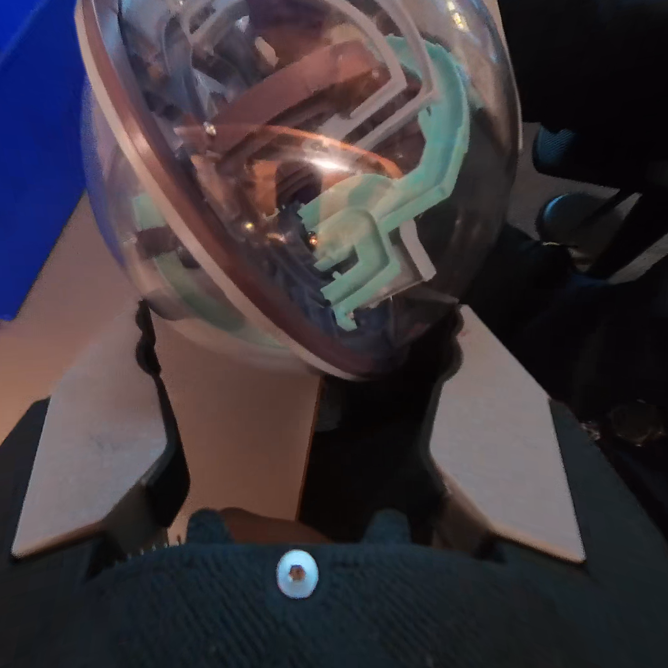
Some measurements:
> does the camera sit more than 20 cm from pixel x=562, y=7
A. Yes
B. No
A
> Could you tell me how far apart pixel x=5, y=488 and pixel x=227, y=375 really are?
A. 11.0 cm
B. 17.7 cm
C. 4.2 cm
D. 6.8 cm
B
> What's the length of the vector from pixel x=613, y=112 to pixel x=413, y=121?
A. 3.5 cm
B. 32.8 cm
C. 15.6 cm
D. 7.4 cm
B
